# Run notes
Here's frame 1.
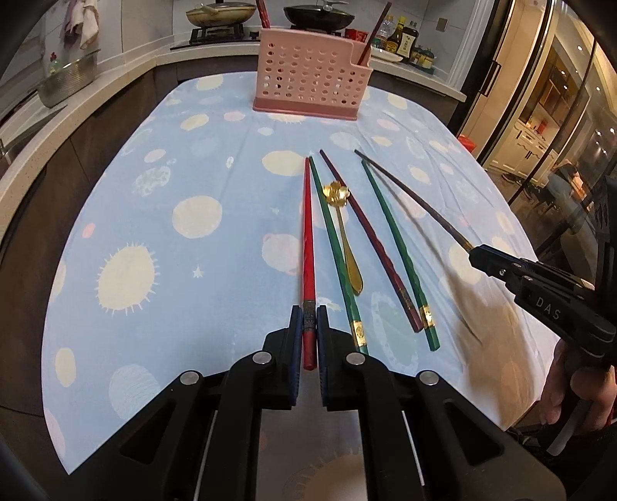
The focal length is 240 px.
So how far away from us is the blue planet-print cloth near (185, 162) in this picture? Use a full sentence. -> The camera sees the blue planet-print cloth near (185, 162) at a depth of 23.9 centimeters.
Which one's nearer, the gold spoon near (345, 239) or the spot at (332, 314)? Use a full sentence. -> For the gold spoon near (345, 239) versus the spot at (332, 314), closer to the camera is the spot at (332, 314).
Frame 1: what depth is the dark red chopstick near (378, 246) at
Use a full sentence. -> Looking through the camera, the dark red chopstick near (378, 246) is about 21.3 centimeters away.
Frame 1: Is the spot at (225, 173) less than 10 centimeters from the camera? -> nope
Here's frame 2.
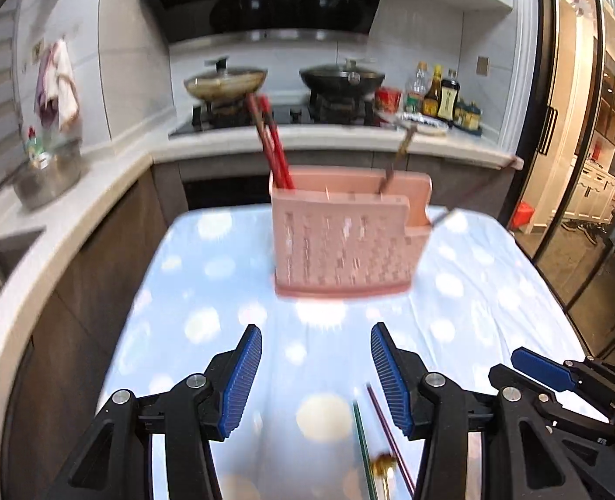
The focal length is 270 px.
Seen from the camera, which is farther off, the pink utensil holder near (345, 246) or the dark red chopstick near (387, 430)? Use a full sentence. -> Depth comparison of the pink utensil holder near (345, 246) and the dark red chopstick near (387, 430): the farther is the pink utensil holder.
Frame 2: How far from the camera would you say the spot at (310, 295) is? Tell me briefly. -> The scene depth at the spot at (310, 295) is 33.3 centimeters.
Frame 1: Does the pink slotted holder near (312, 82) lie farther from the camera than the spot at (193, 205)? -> yep
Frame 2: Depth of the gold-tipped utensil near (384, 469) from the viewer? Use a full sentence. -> The gold-tipped utensil near (384, 469) appears at a camera distance of 17.1 centimeters.
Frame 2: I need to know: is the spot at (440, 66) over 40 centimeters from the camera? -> yep
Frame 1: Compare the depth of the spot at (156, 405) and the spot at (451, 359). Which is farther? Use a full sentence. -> As for the spot at (156, 405) and the spot at (451, 359), the farther away is the spot at (451, 359).
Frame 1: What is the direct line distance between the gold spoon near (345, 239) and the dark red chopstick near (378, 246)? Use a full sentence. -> The direct distance between the gold spoon near (345, 239) and the dark red chopstick near (378, 246) works out to 3.1 centimeters.
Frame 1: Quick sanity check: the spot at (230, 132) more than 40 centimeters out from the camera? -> nope
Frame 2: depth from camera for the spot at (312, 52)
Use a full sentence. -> The camera is separated from the spot at (312, 52) by 99.4 centimeters.
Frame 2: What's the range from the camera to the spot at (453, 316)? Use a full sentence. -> The z-distance from the camera to the spot at (453, 316) is 31.3 centimeters.
